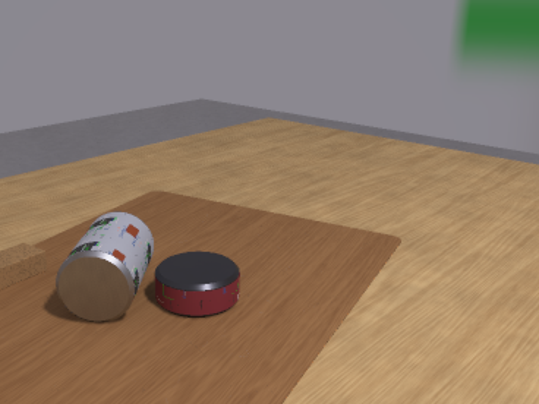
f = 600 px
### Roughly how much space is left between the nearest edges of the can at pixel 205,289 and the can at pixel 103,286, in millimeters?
10 millimetres

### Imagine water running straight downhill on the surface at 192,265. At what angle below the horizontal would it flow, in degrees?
0°

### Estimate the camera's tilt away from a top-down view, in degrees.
71°

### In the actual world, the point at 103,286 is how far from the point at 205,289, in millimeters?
95 millimetres

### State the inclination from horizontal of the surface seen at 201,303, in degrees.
90°

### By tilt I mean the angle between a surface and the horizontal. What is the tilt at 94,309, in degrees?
90°

